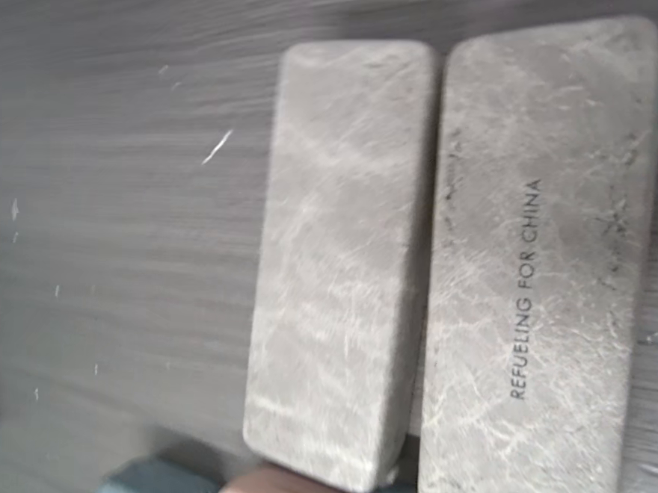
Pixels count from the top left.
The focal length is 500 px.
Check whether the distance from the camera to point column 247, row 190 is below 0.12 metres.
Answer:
no
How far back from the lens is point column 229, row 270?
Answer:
0.276 metres
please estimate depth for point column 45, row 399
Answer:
0.376 metres
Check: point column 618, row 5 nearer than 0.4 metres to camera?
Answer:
yes
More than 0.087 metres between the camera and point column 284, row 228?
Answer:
yes
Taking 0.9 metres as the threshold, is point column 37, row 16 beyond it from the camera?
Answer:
no
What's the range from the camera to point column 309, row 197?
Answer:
0.202 metres
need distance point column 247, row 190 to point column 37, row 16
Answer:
0.216 metres
